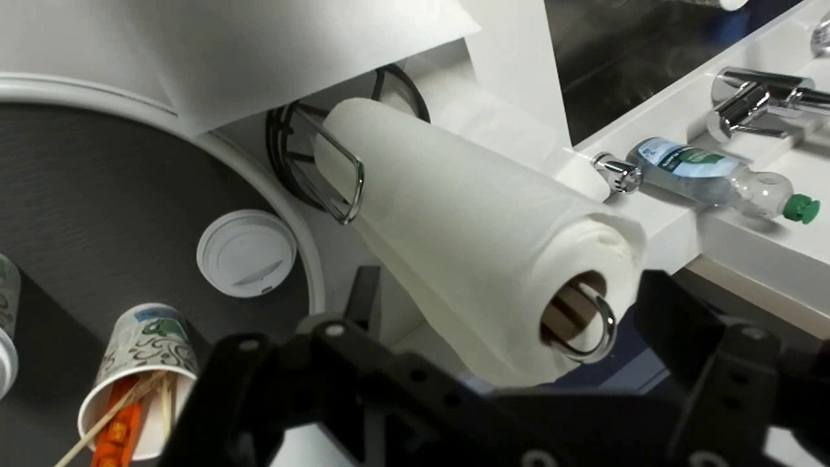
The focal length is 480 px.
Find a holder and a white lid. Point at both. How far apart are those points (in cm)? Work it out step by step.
Holder: pixel (277, 146), depth ≈ 44.7 cm
White lid: pixel (247, 252), depth ≈ 45.4 cm
Offset across the image ≈ 10.4 cm
Depth offset = 45.4 - 44.7 = 0.7 cm
Straight-line distance = √(offset across the image² + depth offset²) = √(10.4² + 0.7²) = 10.4 cm
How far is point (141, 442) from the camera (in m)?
0.389
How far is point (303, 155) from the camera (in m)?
0.442
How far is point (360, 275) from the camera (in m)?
0.148
